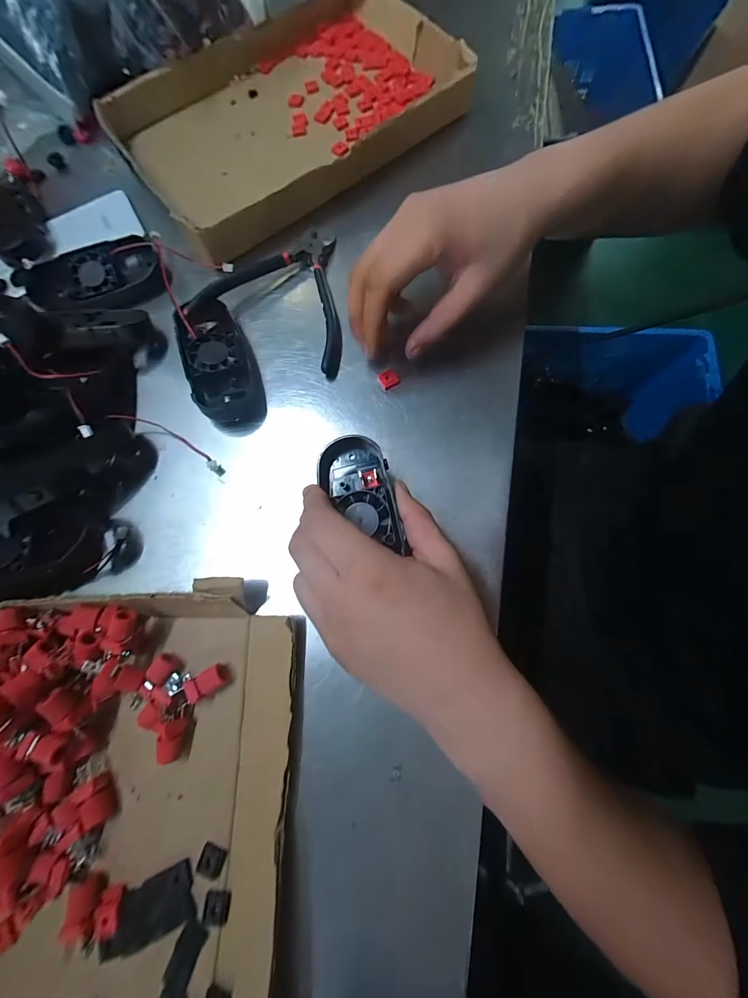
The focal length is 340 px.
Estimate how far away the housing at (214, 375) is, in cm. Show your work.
Edges: (206, 303), (242, 434)
Real span across the view ~ 11.2 cm
Span in the image = sqrt((242 - 206)**2 + (434 - 303)**2) = 136 px
Depth = focal length * real span / span in the image = 340 * 11.2 / 136 = 28.0 cm
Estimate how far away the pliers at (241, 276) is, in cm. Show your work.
Edges: (181, 311), (337, 311)
Real span across the view ~ 13.5 cm
Span in the image = 337 - 181 = 156 px
Depth = focal length * real span / span in the image = 340 * 13.5 / 156 = 29.4 cm
